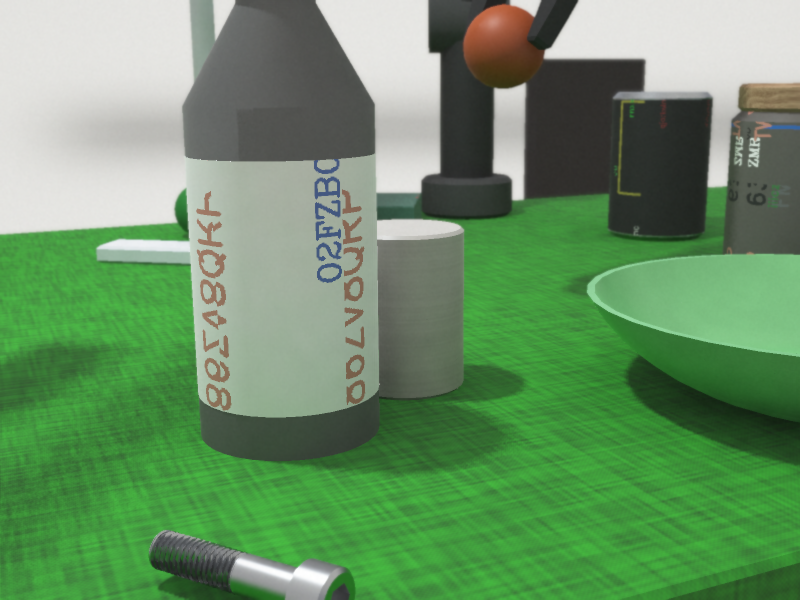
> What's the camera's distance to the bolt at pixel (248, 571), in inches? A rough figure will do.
9 in
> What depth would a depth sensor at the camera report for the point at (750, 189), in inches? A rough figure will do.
21 in
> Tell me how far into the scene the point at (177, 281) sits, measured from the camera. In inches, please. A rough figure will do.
23 in
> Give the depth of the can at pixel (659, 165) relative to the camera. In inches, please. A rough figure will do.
28 in
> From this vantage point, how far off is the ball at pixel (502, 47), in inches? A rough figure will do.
19 in
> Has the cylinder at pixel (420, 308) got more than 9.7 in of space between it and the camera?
Yes
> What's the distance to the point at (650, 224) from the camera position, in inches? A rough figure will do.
28 in
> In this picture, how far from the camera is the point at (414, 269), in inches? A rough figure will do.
14 in
